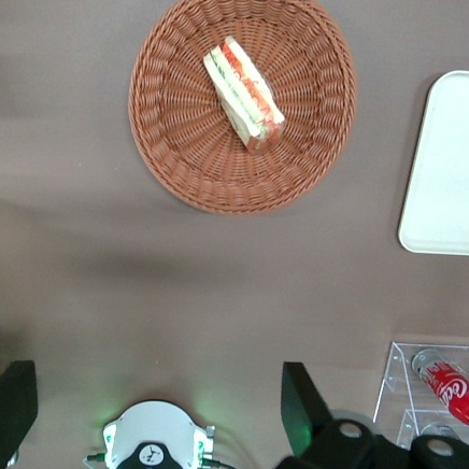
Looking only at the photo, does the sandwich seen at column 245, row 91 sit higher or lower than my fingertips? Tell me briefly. The sandwich seen at column 245, row 91 is higher in the photo.
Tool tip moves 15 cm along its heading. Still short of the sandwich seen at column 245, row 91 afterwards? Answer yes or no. Yes
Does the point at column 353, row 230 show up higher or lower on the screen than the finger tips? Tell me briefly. In the photo, the point at column 353, row 230 appears higher than the finger tips.
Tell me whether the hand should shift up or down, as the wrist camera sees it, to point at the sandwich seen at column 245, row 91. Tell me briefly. Up in the wrist-cam view.
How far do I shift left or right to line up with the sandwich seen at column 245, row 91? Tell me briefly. Approximately 7.6 cm to the right.
